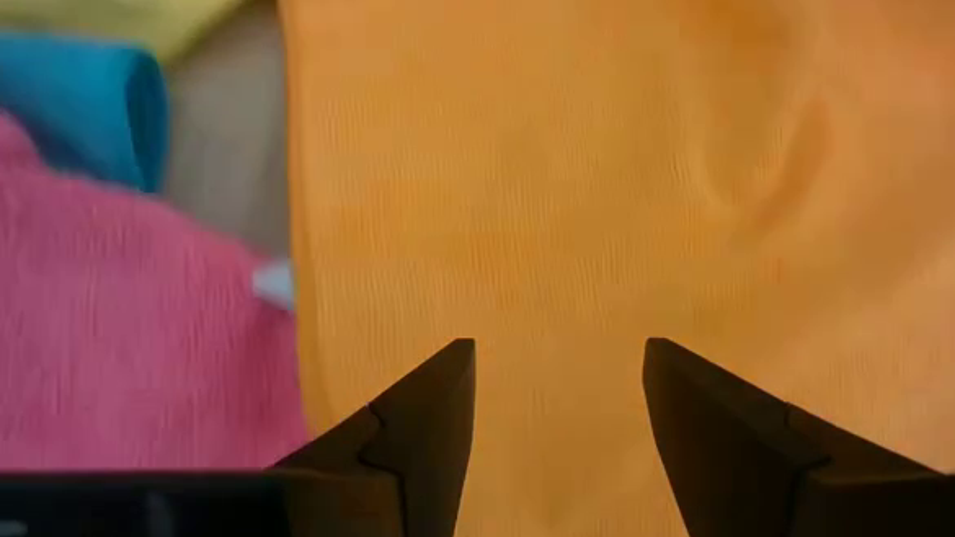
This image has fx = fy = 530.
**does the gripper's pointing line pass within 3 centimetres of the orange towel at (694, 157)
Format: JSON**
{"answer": false}

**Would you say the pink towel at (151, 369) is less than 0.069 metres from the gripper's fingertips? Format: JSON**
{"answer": false}

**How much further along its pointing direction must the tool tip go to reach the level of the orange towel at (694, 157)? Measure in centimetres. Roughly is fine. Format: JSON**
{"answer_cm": 11}

